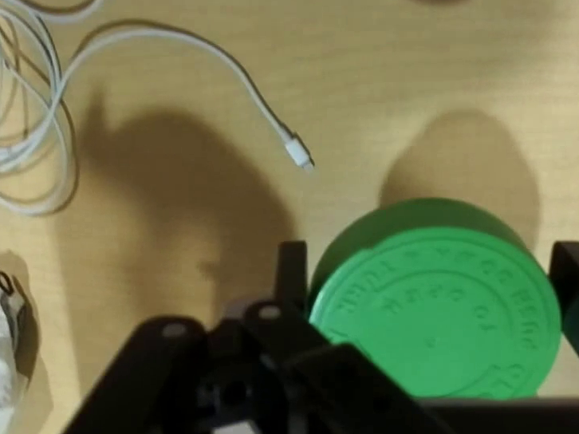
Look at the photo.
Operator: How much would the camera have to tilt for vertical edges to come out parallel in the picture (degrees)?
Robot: 70 degrees
